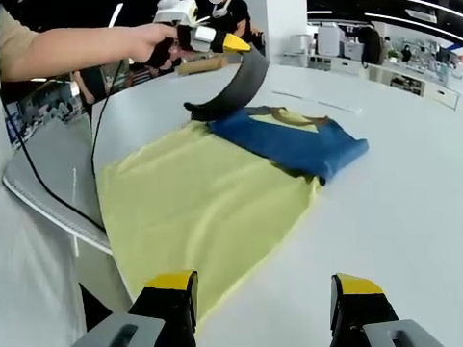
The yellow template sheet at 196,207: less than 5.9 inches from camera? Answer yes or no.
No.
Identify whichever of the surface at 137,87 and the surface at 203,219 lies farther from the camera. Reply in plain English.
The surface at 137,87 sits farther back.
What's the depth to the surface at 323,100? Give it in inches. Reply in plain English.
Its depth is about 21 inches.
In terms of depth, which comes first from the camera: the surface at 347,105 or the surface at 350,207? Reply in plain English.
Looks like the surface at 350,207.
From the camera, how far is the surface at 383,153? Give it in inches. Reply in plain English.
It's 11 inches away.
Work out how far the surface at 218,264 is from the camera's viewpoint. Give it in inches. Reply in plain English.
The depth is 7 inches.
